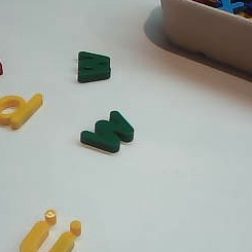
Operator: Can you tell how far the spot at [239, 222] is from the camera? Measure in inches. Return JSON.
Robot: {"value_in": 9.6}
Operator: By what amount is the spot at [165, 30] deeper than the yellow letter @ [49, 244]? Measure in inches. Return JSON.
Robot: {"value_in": 5.9}
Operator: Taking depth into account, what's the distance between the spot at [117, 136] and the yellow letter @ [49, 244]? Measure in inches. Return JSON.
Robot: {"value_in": 3.3}
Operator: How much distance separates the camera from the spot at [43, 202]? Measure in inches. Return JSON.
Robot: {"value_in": 9.6}
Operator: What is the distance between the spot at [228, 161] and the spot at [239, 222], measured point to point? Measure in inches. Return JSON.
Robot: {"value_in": 1.8}
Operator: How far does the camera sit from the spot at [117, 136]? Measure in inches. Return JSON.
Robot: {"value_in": 11.1}
